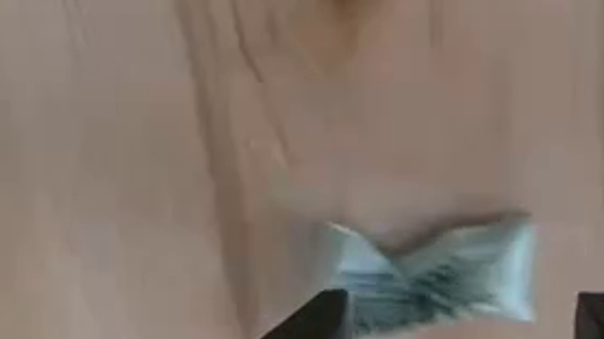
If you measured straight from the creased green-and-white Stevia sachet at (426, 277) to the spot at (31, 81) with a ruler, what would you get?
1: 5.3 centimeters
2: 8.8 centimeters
2
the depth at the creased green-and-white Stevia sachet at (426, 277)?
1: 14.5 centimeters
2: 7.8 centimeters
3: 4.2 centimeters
1
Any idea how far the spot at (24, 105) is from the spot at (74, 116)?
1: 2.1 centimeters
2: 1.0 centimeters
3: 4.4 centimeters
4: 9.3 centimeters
2
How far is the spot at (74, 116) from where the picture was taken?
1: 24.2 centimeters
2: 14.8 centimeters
2
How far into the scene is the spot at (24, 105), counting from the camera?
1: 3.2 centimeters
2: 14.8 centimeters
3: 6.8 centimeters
2
